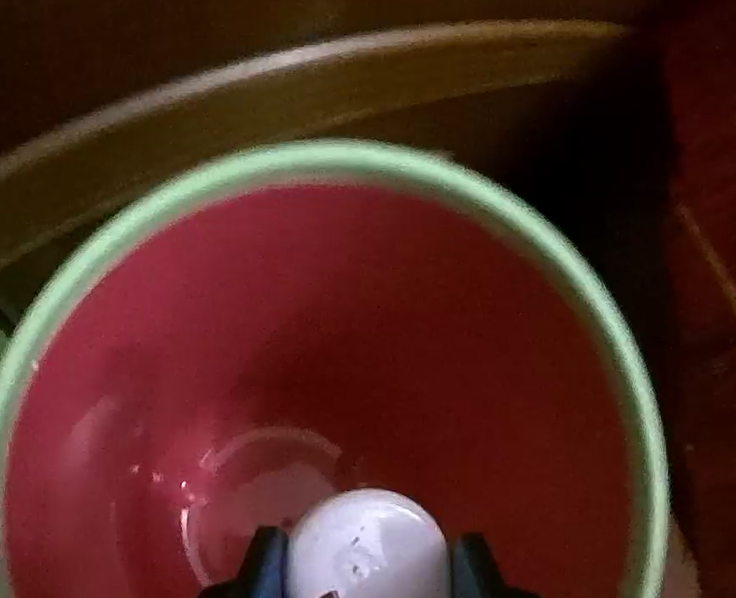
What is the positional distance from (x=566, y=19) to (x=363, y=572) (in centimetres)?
27.7

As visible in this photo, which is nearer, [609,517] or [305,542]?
[305,542]

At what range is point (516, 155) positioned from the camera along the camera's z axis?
375 millimetres

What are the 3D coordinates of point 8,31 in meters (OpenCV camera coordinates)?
(-0.091, -0.077, 0.100)

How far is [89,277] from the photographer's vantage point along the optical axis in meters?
0.17

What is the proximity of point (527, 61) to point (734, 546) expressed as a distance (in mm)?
457

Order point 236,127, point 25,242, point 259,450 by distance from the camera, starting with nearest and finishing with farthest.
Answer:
point 25,242
point 236,127
point 259,450

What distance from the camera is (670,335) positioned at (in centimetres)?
38.5

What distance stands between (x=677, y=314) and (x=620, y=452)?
24.2 centimetres

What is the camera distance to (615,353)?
7.53 inches

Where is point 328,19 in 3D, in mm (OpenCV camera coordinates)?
(-14, -104, 173)

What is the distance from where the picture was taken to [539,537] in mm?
217

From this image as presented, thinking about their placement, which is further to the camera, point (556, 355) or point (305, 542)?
point (556, 355)

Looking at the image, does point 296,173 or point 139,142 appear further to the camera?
point 296,173

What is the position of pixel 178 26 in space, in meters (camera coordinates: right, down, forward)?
(-0.057, -0.087, 0.139)

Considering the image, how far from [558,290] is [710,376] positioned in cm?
25.4

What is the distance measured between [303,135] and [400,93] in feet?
0.17

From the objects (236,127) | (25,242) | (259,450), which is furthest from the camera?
(259,450)

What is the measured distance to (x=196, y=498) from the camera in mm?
333

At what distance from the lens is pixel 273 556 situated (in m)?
0.10

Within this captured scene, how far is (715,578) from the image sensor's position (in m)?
0.40

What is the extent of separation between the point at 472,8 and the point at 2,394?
0.777 ft

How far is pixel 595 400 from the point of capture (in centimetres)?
20.1
